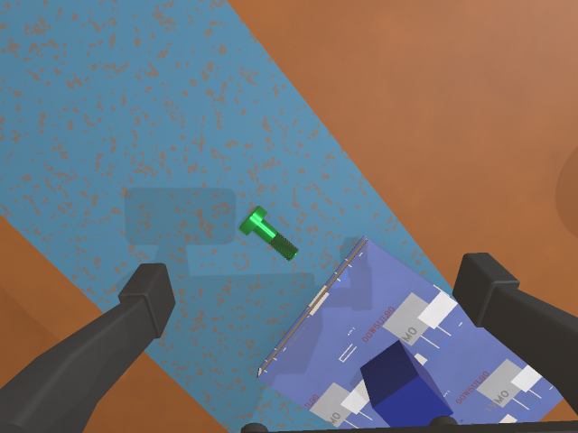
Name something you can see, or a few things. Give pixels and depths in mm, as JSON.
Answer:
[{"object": "book", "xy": [383, 317], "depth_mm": 224}, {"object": "block", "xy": [403, 389], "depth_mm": 193}, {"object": "bolt", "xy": [267, 233], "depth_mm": 208}]

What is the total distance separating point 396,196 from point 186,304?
18.5 centimetres

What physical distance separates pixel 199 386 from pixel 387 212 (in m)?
0.21

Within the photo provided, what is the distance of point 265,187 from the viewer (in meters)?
0.22

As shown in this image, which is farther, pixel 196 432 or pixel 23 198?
pixel 196 432

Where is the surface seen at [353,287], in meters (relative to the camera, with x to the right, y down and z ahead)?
(0.048, 0.053, 0.220)

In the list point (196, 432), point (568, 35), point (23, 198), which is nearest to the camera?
point (568, 35)

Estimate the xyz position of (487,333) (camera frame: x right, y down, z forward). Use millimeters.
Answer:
(152, 90, 226)

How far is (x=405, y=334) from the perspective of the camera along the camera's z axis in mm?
227

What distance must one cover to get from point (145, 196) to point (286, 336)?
0.514 ft

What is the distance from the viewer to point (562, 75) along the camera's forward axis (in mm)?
200

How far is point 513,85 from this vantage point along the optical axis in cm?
20.2

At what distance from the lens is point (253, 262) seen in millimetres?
230

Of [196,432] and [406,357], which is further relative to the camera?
[196,432]

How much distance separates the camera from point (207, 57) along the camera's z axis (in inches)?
7.88

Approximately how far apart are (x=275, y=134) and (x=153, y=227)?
0.12 meters

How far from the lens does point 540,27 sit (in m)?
0.19

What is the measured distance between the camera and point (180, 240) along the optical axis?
22.7 cm
